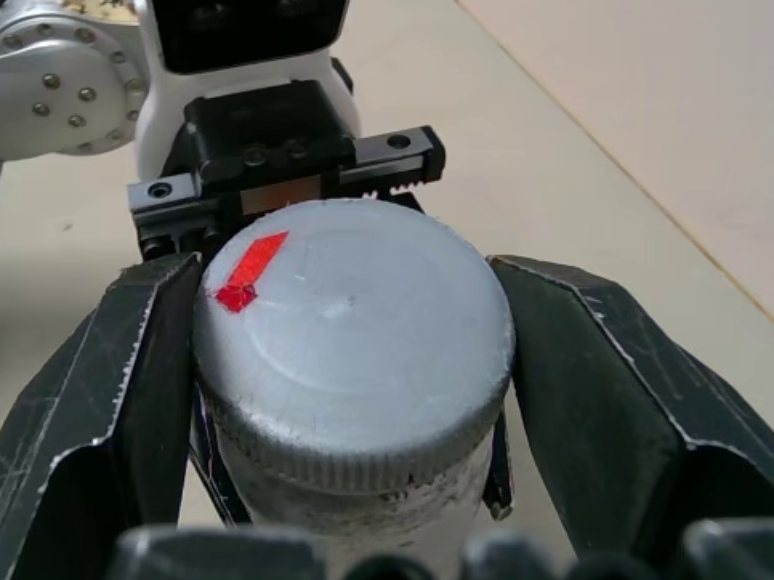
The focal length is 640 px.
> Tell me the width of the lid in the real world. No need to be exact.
44 mm
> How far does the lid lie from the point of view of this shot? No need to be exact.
87 mm
